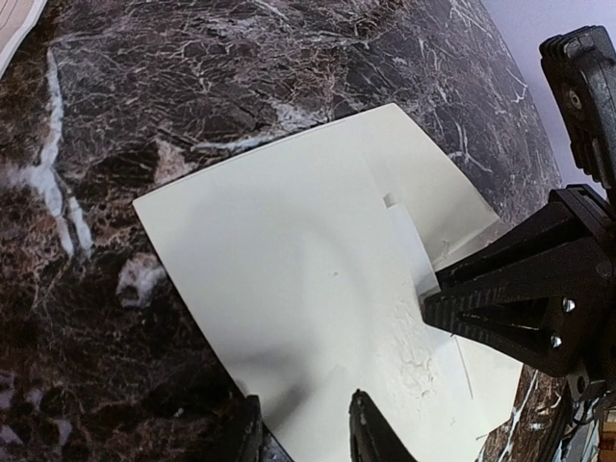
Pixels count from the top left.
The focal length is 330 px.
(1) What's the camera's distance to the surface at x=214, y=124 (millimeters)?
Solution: 107
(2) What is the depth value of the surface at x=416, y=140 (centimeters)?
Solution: 17.1
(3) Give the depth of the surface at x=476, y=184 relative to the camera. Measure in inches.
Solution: 8.3
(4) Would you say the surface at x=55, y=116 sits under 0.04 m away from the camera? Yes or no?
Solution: No
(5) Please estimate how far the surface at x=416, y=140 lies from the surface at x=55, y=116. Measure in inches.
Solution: 6.6
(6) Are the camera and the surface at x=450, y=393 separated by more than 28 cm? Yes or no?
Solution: No
